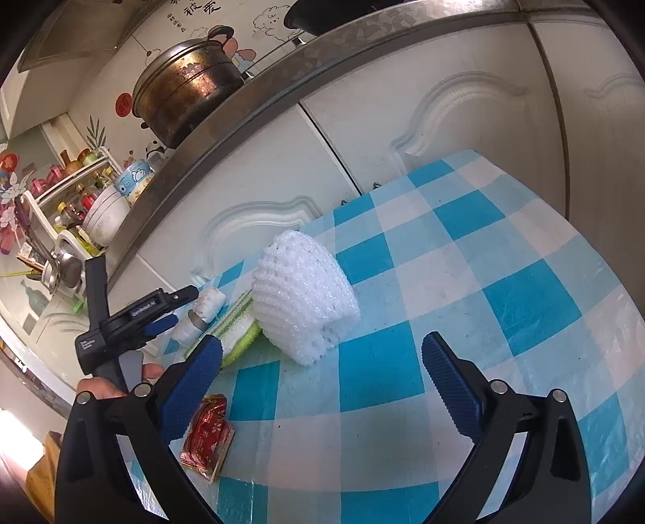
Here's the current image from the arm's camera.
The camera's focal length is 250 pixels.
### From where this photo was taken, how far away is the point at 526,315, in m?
Approx. 0.115 metres.

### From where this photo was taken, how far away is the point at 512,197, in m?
Approx. 0.178 metres.

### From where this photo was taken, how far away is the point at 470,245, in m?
Approx. 0.177 metres.

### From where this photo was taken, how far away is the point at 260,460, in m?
Approx. 0.140 metres.

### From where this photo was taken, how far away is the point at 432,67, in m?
Approx. 0.220 metres.

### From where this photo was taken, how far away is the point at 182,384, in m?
Approx. 0.071 metres.

